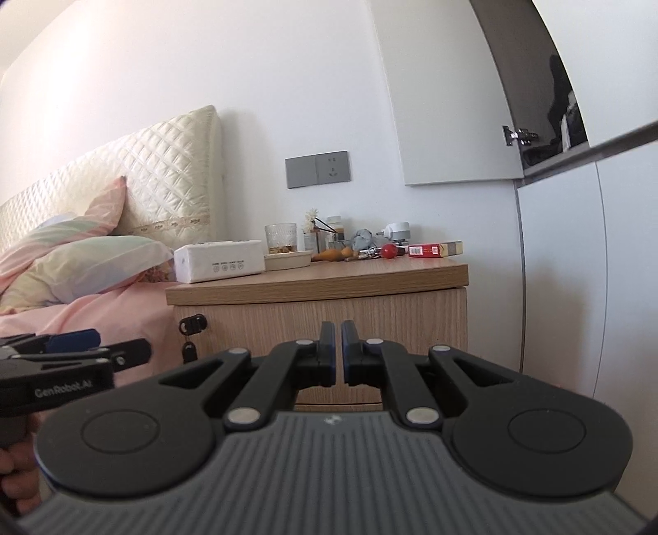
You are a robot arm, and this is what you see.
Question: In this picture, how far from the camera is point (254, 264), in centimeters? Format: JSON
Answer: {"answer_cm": 49.6}

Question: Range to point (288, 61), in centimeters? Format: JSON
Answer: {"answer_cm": 79.9}

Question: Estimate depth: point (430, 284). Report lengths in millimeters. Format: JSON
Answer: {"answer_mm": 334}

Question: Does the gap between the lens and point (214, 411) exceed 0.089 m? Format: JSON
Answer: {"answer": false}

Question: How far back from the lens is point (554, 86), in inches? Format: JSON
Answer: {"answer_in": 25.8}

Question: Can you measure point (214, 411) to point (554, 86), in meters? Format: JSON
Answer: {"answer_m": 1.082}

